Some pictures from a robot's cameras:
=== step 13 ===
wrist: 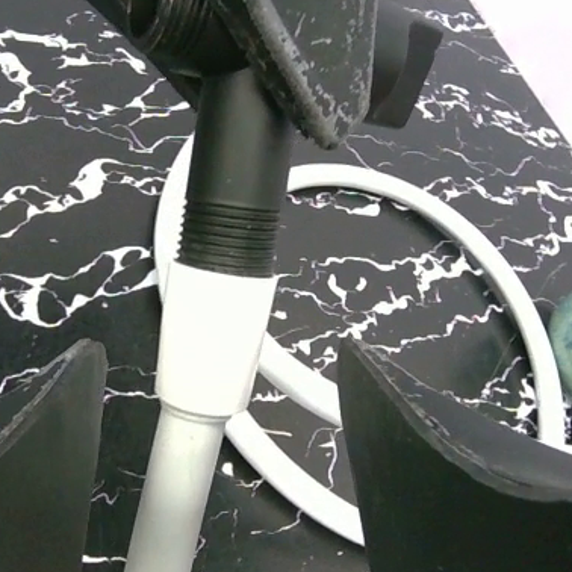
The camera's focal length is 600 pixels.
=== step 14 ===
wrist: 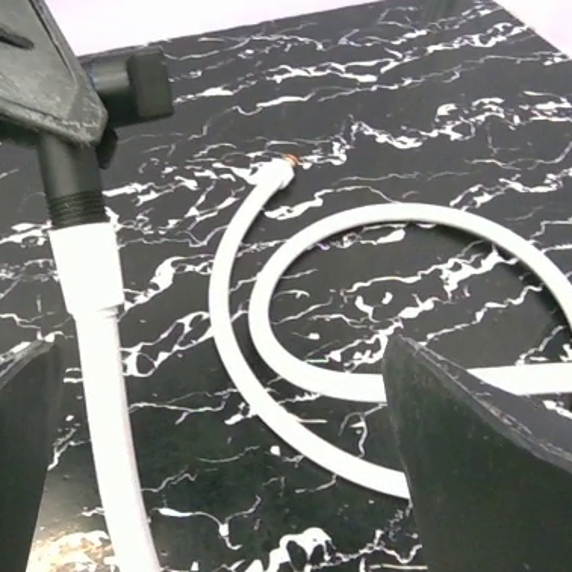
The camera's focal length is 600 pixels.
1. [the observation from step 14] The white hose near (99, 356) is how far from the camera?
That's 0.203 metres.
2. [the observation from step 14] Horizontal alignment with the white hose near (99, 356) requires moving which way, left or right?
The white hose near (99, 356)? left.
